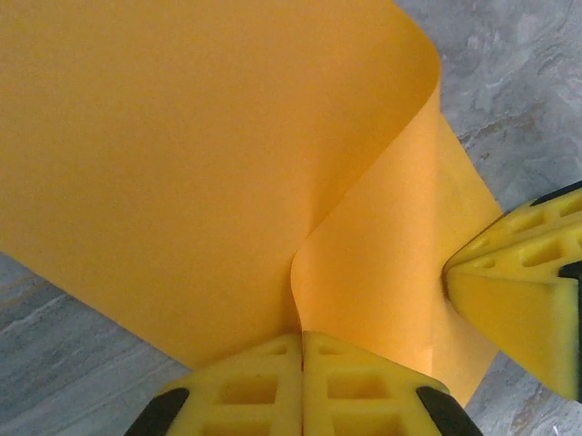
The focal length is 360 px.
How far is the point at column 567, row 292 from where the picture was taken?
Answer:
3.1 inches
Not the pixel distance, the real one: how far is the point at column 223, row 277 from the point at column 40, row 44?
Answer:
2.2 inches
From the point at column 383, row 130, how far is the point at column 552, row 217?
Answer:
2.2 inches
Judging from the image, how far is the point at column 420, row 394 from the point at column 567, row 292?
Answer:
1.8 inches
